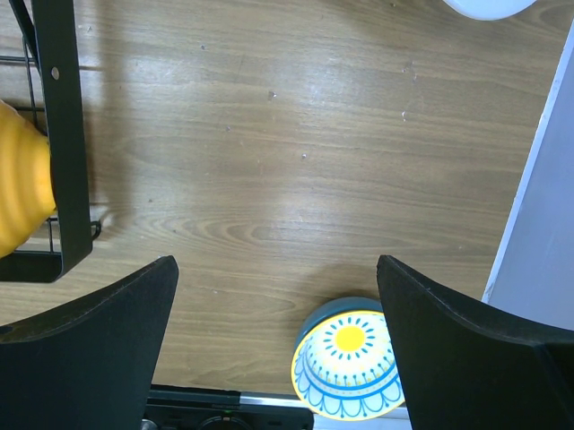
The camera is separated from pixel (373,343) by 36.2 centimetres.
The segment joining the yellow-orange bowl at (18,188) and pixel (377,336) has a length of 32.7 centimetres.
The camera sees pixel (329,120) at a depth of 31.0 centimetres.
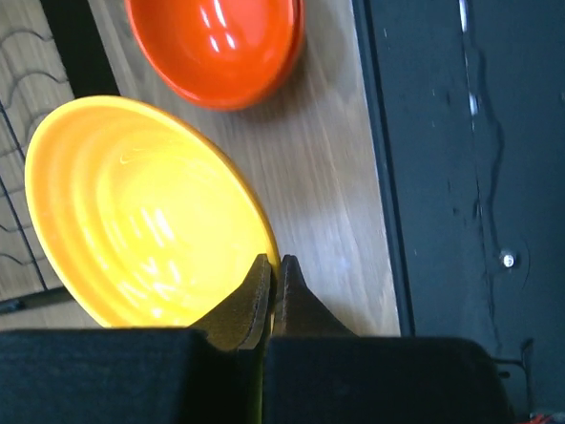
The camera is separated from the red-orange bowl at (216,34) by 27.1 centimetres.
The segment joining the red-orange bowl at (216,34) and pixel (97,255) has a length of 17.7 centimetres.
The camera sees pixel (531,273) at a depth of 27.3 centimetres.
